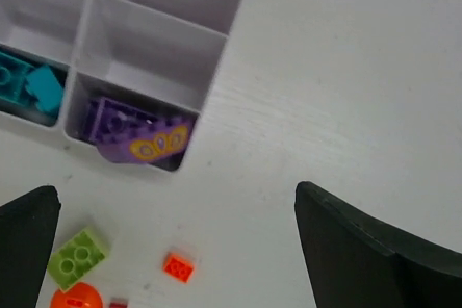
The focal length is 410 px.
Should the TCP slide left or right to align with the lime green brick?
left

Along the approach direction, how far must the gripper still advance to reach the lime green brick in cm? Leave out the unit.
6.7

